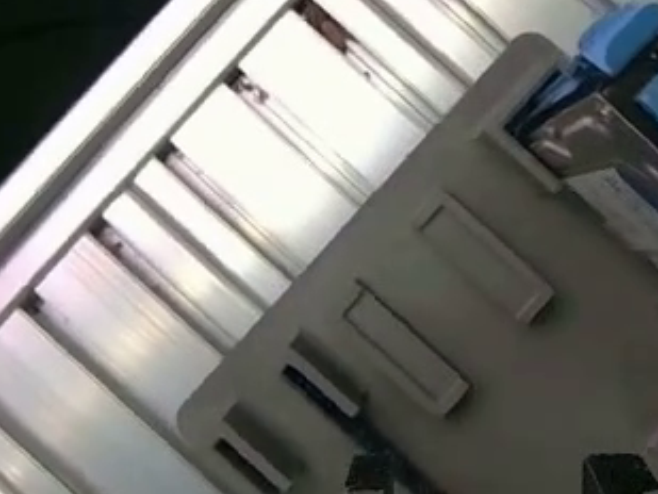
Q1. For this image, determine the depth of the tray at 465,350. (in centimeters) No need to be exact.
A1. 32

Q2. i need the depth for the point at 486,363
(in centimeters) No need to be exact.
A2. 32

Q3. If I'm looking through this camera, how far away is the point at 648,326? (in centimeters) No need to be exact.
A3. 31

Q4. For this image, determine the depth of the point at 650,488. (in centimeters) No need to be exact.
A4. 13

Q5. How far is the point at 186,482 from me, looking through this camera? (in centimeters) No need to be exact.
A5. 35

